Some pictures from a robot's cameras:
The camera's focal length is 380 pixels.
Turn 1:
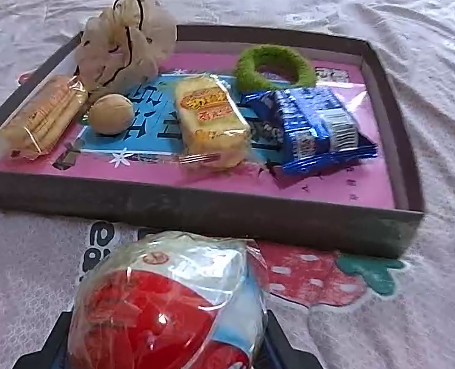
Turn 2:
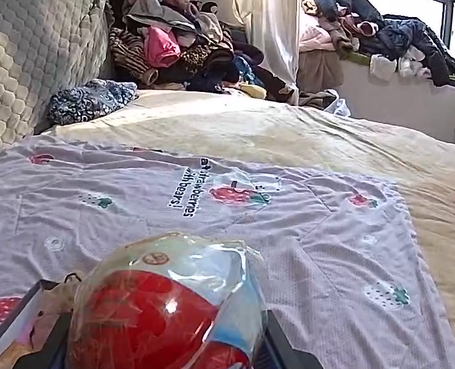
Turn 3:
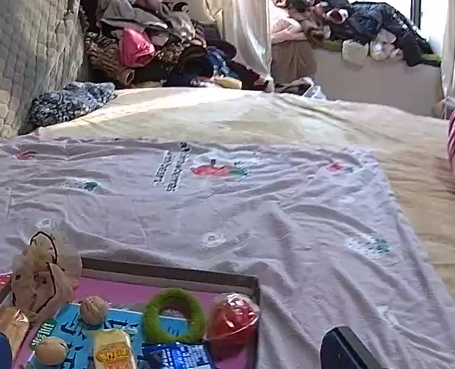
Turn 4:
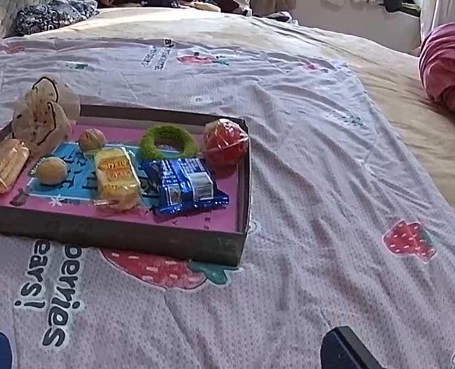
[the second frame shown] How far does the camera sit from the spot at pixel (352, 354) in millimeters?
Roughly 404 mm.
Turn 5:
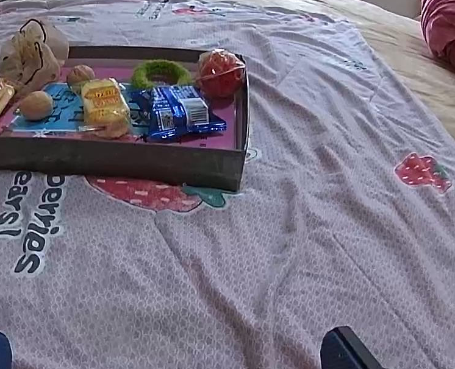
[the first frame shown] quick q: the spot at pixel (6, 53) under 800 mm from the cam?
Yes.
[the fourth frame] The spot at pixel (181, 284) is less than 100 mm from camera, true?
No.
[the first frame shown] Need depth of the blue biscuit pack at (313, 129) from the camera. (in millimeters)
Roughly 227 mm.
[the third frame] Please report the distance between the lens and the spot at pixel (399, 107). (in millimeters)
Roughly 2648 mm.
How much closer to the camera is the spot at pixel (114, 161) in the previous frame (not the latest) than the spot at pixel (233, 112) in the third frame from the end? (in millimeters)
896 mm.
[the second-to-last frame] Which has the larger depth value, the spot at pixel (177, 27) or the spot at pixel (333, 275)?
The spot at pixel (177, 27).
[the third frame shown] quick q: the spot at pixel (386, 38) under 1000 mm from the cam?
No.
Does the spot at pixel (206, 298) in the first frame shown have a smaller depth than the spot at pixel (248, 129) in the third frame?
Yes.
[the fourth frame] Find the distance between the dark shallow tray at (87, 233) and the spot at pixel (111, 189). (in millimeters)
Roughly 51 mm.
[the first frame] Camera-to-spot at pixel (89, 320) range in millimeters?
Roughly 77 mm.
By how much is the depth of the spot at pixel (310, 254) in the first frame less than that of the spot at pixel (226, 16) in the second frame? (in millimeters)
2158 mm.
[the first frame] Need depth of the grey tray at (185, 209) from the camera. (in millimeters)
Roughly 196 mm.
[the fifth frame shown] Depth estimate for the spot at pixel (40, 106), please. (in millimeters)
Roughly 329 mm.
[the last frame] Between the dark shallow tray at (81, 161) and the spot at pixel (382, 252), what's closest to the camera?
The spot at pixel (382, 252).
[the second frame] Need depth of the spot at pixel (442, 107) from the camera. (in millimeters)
Roughly 2465 mm.
